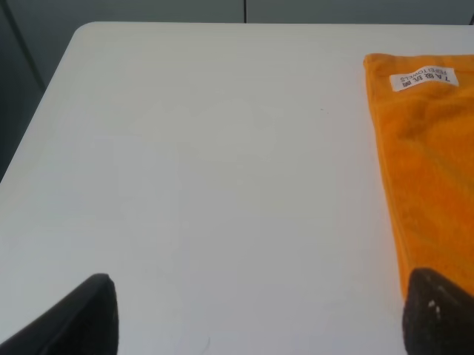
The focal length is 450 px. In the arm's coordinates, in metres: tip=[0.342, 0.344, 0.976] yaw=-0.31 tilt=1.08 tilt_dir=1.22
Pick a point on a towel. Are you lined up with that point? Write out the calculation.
Towel: at (426, 162)
Where the gripper would land, going straight down: below the image
Error right in the image ≈ 0.200 m
Error up in the image ≈ 0.241 m
Image right, in the arm's axes = (cos(yaw), sin(yaw)) = (cos(-0.31), sin(-0.31)) = (0.952, -0.305)
Image up, in the arm's axes = (-sin(yaw), cos(yaw)) = (0.305, 0.952)
Move = error right × image right + error up × image up = 0.200 × (0.952, -0.305) + 0.241 × (0.305, 0.952) = (0.264, 0.168) m
Goal = tip + move = (0.342, 0.344) + (0.264, 0.168) = (0.606, 0.512) m
Distance to move = √(0.264² + 0.168²) = 0.313 m
Lined up (within 0.02 m)? 0.313 ≥ 0.02, so no
